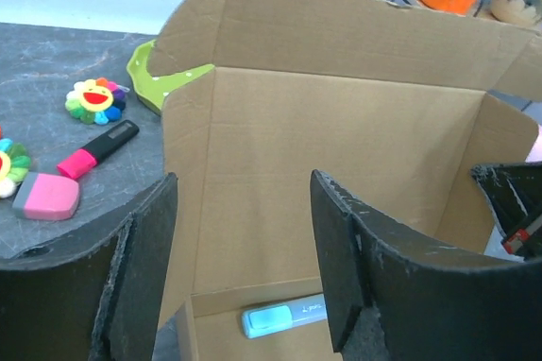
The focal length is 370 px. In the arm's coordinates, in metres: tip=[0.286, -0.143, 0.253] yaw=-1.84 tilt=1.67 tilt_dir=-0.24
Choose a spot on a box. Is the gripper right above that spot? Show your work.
Box: pixel (359, 89)
Going straight down, the gripper lands at: (170, 354)
Gap right in the image ≈ 0.096 m
Gap up in the image ≈ 0.129 m
Image right, in the arm's axes = (cos(yaw), sin(yaw)) = (cos(-1.84), sin(-1.84)) = (-0.266, -0.964)
Image up, in the arm's axes = (-sin(yaw), cos(yaw)) = (0.964, -0.266)
Move = gap right × image right + gap up × image up = 0.096 × (-0.266, -0.964) + 0.129 × (0.964, -0.266) = (0.099, -0.127) m
Goal = tip + move = (0.286, -0.143) + (0.099, -0.127) = (0.385, -0.270) m
Distance to move = √(0.099² + (-0.127)²) = 0.161 m
Lined up (within 0.02 m)? 0.161 ≥ 0.02, so no
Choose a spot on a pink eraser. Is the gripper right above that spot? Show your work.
Pink eraser: pixel (46, 197)
Going straight down, the gripper lands at: (170, 354)
Gap right in the image ≈ -0.139 m
Gap up in the image ≈ 0.118 m
Image right, in the arm's axes = (cos(yaw), sin(yaw)) = (cos(-1.84), sin(-1.84)) = (-0.266, -0.964)
Image up, in the arm's axes = (-sin(yaw), cos(yaw)) = (0.964, -0.266)
Move = gap right × image right + gap up × image up = -0.139 × (-0.266, -0.964) + 0.118 × (0.964, -0.266) = (0.151, 0.103) m
Goal = tip + move = (0.286, -0.143) + (0.151, 0.103) = (0.437, -0.040) m
Distance to move = √(0.151² + 0.103²) = 0.183 m
Lined up (within 0.02 m)? 0.183 ≥ 0.02, so no
